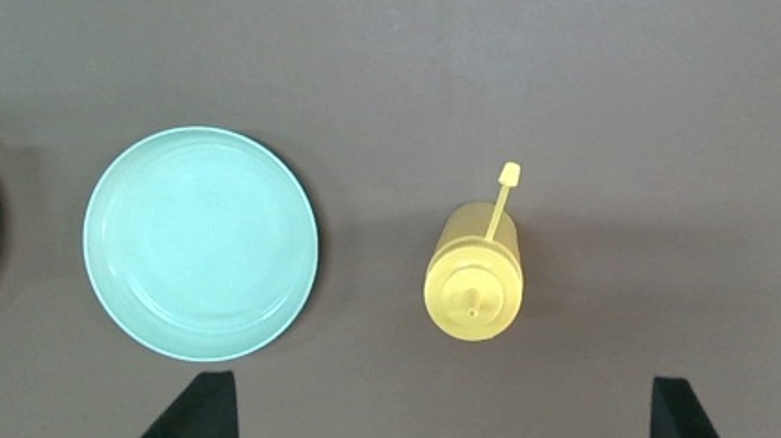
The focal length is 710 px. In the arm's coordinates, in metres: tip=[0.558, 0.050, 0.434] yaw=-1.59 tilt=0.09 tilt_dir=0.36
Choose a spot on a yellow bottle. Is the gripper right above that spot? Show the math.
Yellow bottle: pixel (477, 281)
Where the gripper would land: (496, 189)
Gap right in the picture: about -0.008 m
Gap up in the picture: about -0.038 m
Picture right, in the arm's axes = (cos(yaw), sin(yaw)) = (cos(-1.59), sin(-1.59)) = (-0.019, -1.000)
Picture up, in the arm's axes = (-sin(yaw), cos(yaw)) = (1.000, -0.019)
Move = gap right * picture right + gap up * picture up = -0.008 * (-0.019, -1.000) + (-0.038) * (1.000, -0.019) = (-0.038, 0.009) m
New position = tip + move = (0.558, 0.050) + (-0.038, 0.009) = (0.520, 0.059) m
Length of the move = sqrt((-0.038)^2 + 0.009^2) = 0.039 m
Lined up (within 0.02 m)? 0.039 >= 0.02, so no
